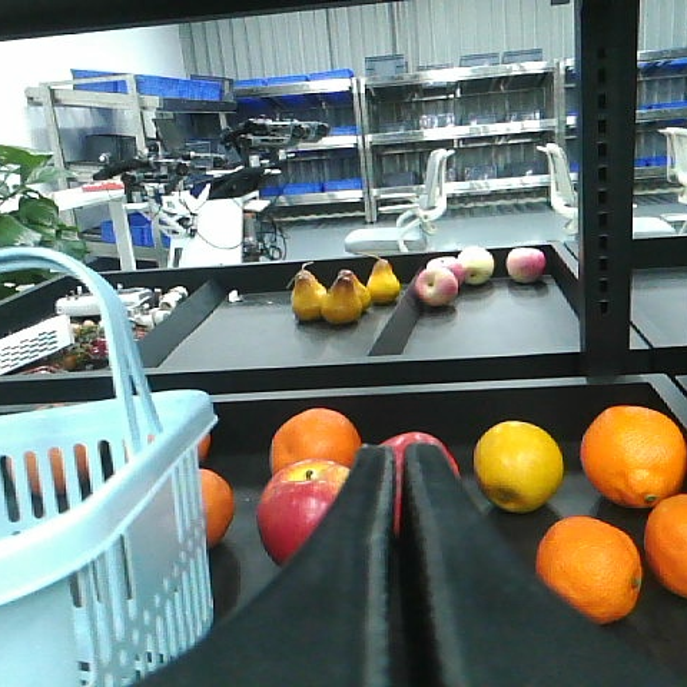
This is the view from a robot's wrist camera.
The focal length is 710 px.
<question>How far is it from the fingertips to the basket seen at <73, 573>?</question>
<answer>23.2 centimeters.</answer>
